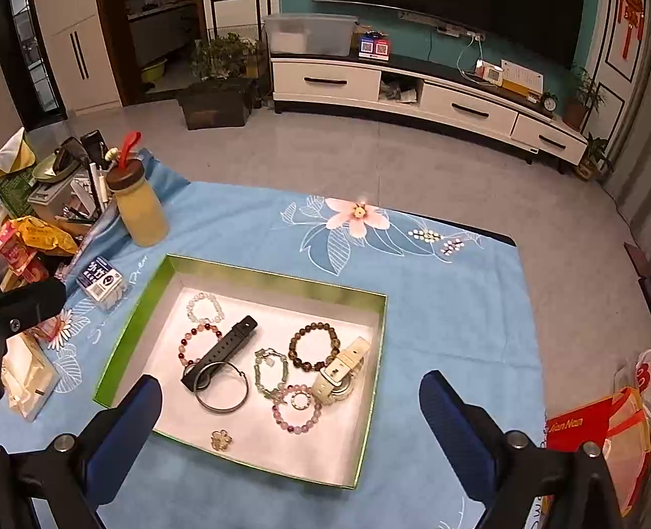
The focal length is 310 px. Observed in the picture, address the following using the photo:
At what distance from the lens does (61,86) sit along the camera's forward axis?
1.714m

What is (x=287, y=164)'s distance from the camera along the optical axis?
1389mm

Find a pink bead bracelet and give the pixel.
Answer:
(297, 409)

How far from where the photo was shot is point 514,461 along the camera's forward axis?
58 millimetres

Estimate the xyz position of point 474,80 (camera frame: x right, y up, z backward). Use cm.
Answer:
(89.9, 108.4, -143.9)

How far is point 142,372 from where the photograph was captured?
32.0 centimetres

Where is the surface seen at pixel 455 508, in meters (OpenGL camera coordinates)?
(0.157, -0.266, -0.247)

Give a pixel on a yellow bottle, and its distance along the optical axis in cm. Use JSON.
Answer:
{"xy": [141, 206], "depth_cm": 40.7}

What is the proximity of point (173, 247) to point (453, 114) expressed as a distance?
1.688m

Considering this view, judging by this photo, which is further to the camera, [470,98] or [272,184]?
[470,98]

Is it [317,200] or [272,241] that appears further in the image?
[317,200]

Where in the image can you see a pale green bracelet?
(270,373)

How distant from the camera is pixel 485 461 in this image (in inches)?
2.53

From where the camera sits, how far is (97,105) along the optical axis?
196.2 centimetres

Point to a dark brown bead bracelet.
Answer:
[315,346]

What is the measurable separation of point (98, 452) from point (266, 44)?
2013 mm

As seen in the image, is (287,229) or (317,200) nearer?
(287,229)

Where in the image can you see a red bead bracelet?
[199,342]

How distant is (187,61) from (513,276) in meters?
3.821

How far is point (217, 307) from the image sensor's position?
1.270 ft

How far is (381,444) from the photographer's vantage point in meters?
0.298

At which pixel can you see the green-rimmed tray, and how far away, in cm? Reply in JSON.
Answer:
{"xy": [131, 327], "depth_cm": 29.5}

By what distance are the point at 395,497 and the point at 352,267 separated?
31.0cm
